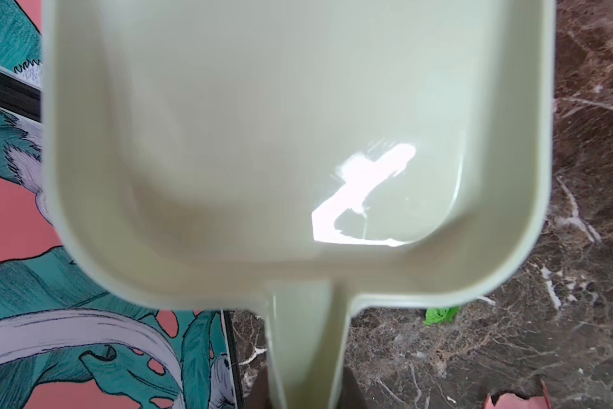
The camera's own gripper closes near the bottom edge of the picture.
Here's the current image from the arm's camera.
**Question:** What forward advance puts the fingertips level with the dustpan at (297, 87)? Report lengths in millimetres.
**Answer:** Roughly 24mm.

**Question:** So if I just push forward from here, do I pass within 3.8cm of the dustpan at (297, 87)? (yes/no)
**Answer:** No

